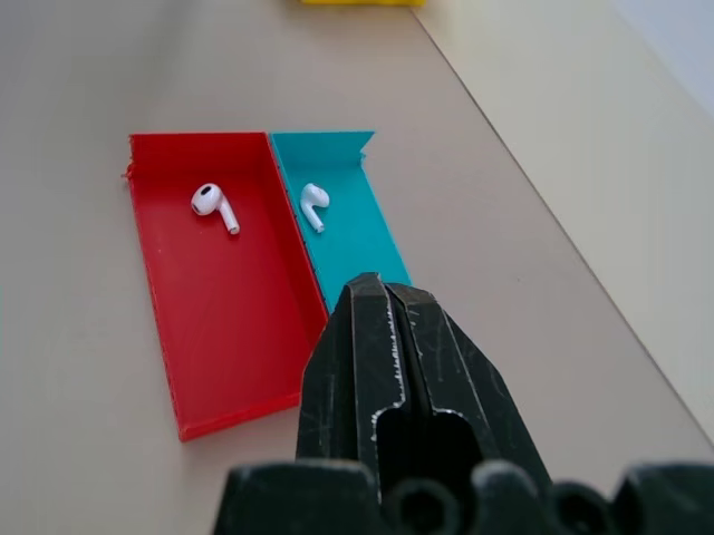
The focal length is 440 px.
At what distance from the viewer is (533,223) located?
0.350 m

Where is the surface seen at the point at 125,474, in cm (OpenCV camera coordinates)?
(-9.4, 8.6, 18.1)

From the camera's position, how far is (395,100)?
1.178 feet

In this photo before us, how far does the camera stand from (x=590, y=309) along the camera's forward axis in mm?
326

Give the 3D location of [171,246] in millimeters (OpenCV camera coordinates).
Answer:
(-95, -11, 232)

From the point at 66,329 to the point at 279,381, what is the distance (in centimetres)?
10.0

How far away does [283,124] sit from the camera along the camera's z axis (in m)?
0.304

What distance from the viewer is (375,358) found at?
0.064m

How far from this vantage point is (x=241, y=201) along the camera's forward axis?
0.260 m

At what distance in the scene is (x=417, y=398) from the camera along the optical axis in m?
0.061

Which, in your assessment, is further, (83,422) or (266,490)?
(83,422)

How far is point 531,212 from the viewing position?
35.5cm

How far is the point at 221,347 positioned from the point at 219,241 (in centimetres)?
6.1

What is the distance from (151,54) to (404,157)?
188 mm

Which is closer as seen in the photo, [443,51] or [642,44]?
[443,51]

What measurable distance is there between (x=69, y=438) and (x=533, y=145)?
0.398 meters

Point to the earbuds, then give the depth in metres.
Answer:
(214, 206), 0.243 metres

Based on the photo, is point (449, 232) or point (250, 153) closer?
point (250, 153)
